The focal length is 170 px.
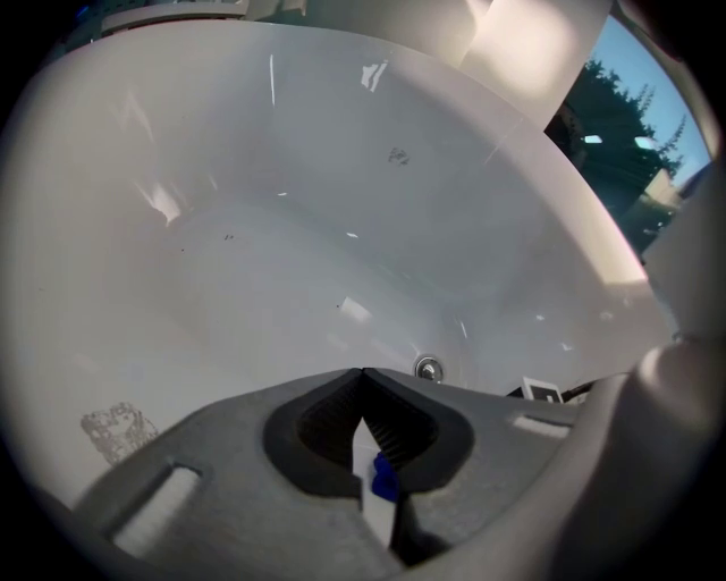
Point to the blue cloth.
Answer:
(383, 480)

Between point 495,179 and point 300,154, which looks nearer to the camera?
point 495,179

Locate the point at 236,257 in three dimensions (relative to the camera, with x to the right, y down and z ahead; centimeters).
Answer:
(-27.2, -7.1, 31.5)

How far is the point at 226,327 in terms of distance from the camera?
270 mm

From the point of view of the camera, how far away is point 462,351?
357mm

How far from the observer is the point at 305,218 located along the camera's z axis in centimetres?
37.5

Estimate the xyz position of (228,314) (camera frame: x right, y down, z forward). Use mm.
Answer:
(-259, 47, 278)

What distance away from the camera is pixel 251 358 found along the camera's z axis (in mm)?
270

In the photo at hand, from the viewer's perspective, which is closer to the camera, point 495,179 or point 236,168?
point 495,179

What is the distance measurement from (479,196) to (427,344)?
0.321 meters

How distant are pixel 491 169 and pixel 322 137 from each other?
0.354 metres

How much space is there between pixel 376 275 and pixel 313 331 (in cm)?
17.7

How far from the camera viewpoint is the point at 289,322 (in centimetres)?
31.0

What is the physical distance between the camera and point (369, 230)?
0.375m

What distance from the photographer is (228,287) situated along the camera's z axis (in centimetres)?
29.3

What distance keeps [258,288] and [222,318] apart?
0.295 ft

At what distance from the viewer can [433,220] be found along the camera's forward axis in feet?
1.070
